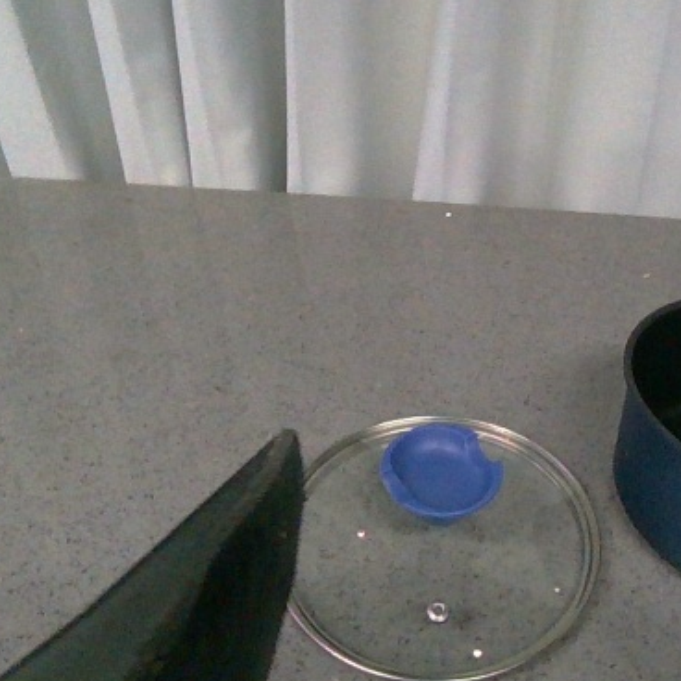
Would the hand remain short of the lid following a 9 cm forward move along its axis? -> yep
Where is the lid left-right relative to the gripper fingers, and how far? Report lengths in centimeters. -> left: 1.2 cm
